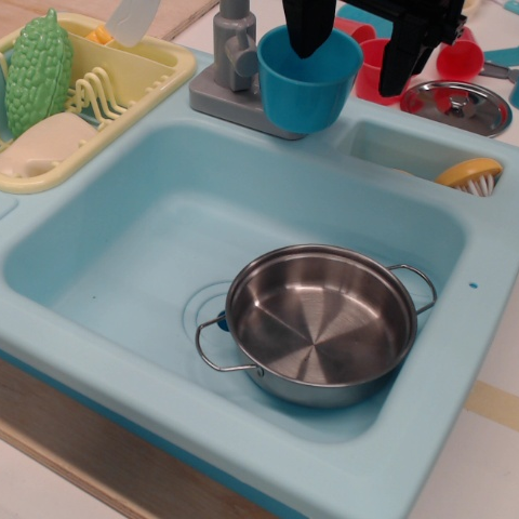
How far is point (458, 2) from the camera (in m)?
0.286
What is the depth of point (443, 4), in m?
0.297
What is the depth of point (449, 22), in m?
0.293
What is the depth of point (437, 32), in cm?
30.0
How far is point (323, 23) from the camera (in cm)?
35.6
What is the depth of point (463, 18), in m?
0.295
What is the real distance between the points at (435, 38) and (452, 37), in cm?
0.9
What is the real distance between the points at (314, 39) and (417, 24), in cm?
7.6
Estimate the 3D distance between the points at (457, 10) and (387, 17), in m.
0.034
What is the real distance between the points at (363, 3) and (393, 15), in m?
0.016
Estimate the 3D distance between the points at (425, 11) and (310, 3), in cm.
6.5
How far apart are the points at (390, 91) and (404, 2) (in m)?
0.045
